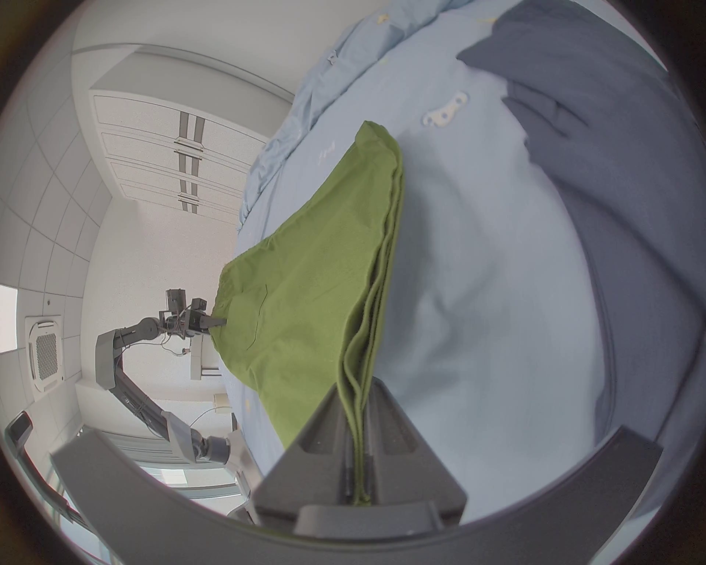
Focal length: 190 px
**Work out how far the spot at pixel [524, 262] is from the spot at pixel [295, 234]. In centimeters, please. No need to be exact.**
25 centimeters.

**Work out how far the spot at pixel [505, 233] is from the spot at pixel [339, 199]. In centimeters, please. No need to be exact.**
16 centimeters.

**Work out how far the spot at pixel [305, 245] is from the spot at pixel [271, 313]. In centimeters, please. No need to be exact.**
11 centimeters.

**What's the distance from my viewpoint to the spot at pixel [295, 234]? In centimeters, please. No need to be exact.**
25 centimeters.

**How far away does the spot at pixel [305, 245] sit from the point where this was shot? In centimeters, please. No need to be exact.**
23 centimeters.

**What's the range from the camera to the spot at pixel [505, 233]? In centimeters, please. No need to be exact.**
9 centimeters.

